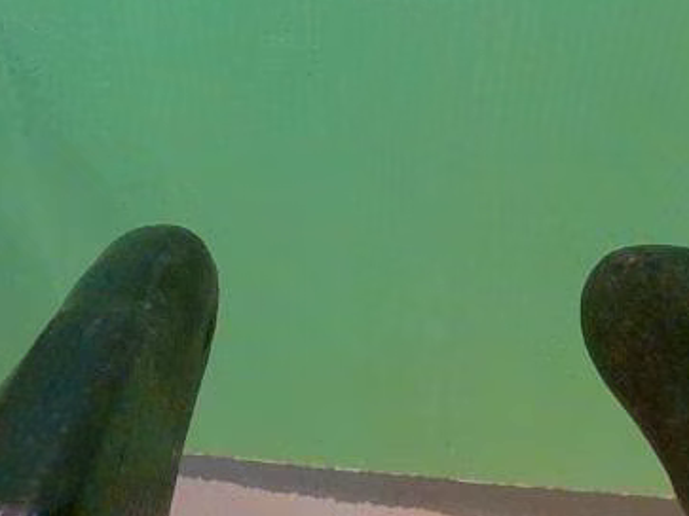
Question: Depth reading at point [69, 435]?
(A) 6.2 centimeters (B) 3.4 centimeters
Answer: A

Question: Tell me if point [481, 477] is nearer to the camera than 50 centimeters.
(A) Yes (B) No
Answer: A

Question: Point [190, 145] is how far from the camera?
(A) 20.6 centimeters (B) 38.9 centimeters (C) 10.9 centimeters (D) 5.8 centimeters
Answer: A

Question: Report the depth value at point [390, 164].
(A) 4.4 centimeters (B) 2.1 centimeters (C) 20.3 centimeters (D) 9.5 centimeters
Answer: C

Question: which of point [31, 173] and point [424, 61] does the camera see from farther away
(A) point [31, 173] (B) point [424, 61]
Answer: A

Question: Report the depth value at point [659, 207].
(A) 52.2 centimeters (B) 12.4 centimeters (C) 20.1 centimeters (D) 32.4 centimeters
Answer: C

